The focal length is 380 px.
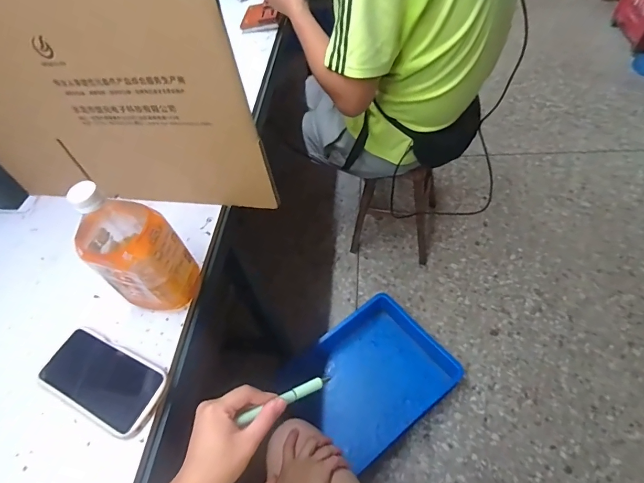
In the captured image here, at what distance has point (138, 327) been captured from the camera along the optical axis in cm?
48.5

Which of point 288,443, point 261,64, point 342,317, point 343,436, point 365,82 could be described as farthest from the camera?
point 342,317

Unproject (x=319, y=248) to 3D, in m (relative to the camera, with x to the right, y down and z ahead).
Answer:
(-0.011, 0.024, 1.365)

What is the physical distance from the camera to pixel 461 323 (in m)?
1.173

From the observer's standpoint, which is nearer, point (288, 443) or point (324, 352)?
point (288, 443)

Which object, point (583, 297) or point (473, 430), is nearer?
point (473, 430)

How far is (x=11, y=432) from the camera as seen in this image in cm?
40.9

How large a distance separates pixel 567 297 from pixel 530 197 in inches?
15.72

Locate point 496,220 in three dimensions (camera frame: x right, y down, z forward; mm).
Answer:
(623, -76, 1369)

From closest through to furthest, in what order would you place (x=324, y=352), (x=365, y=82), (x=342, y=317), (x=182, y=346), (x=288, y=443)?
(x=182, y=346) → (x=288, y=443) → (x=365, y=82) → (x=324, y=352) → (x=342, y=317)

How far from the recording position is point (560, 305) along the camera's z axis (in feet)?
3.870

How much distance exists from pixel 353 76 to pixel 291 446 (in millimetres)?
626

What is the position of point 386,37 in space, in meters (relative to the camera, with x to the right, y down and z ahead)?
(0.105, -0.336, 0.619)

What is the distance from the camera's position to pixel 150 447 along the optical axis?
408 millimetres

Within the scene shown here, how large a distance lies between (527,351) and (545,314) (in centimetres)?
13.6

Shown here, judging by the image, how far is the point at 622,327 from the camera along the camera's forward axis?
1.108m

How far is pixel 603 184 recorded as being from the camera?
1.398 metres

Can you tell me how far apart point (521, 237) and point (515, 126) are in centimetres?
61.1

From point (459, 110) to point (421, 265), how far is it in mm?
608

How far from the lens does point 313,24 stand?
0.772m

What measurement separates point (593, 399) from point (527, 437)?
209 mm

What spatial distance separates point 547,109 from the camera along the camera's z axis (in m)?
1.655

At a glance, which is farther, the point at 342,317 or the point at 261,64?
the point at 342,317
